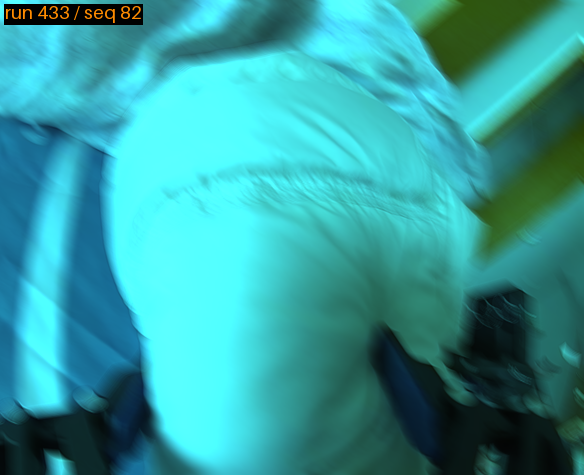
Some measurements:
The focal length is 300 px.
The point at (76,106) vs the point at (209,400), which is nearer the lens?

the point at (209,400)

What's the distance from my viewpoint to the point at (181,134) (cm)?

around 11.1 cm

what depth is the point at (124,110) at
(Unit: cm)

around 20.9 cm

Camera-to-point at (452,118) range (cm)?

around 40.4 cm

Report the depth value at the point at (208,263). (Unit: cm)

around 8.9 cm

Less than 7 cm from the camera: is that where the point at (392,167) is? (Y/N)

N

